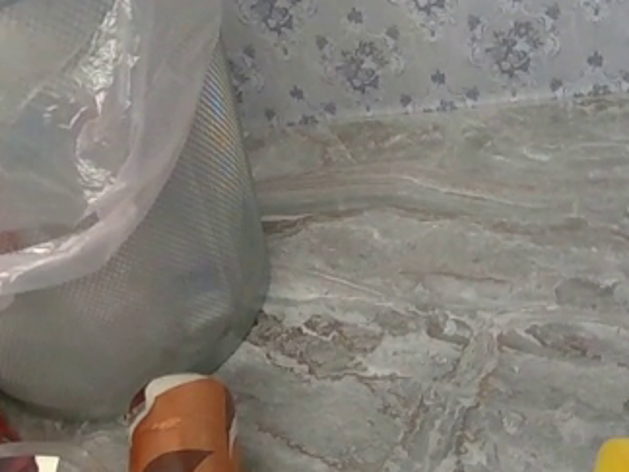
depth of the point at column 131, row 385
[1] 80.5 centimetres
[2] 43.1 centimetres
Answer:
2
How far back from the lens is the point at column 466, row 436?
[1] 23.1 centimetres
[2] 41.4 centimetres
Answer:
2
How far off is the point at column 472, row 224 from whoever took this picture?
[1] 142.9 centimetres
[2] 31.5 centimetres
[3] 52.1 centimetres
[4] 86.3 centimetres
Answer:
3
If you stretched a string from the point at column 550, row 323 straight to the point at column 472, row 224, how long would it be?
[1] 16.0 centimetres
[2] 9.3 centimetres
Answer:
2
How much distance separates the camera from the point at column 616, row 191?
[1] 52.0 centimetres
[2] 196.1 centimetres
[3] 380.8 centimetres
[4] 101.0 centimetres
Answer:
1
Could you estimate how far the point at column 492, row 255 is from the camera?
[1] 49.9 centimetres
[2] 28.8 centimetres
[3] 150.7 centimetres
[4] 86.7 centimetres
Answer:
1
